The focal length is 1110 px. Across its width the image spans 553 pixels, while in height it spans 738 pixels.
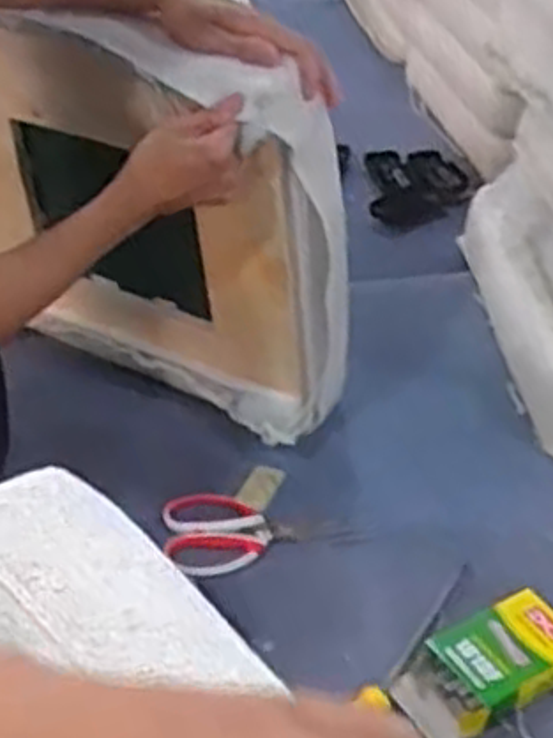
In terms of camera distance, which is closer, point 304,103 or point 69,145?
point 304,103

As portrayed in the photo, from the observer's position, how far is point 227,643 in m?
0.432

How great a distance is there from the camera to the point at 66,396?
131.1 centimetres

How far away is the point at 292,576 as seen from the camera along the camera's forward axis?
106.6cm

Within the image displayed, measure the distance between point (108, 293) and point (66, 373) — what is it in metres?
0.128

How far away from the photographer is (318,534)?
110.2cm

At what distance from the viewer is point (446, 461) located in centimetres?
117.0

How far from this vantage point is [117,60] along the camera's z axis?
1039mm

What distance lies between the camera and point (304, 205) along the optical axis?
1.047 metres

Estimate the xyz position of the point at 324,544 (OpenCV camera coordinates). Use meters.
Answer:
(0.046, 0.171, 1.092)

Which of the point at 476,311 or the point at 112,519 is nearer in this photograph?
the point at 112,519

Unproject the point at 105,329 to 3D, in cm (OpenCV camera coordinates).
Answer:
(-20.0, -4.6, 128.4)

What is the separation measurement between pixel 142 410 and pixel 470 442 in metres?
0.370

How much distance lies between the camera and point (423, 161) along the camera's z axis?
5.807 ft

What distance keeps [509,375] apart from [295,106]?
1.634ft

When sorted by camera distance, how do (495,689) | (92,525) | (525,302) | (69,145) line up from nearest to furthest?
(92,525), (495,689), (69,145), (525,302)

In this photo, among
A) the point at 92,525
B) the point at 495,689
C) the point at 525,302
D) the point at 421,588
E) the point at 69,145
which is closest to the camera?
the point at 92,525

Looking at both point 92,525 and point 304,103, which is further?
point 304,103

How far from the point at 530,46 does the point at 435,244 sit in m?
0.374

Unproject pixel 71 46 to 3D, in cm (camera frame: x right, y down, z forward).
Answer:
(-19.8, -31.2, 106.4)

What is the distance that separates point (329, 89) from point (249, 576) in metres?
0.458

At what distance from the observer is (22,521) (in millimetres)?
470

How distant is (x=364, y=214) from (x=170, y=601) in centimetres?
122.6
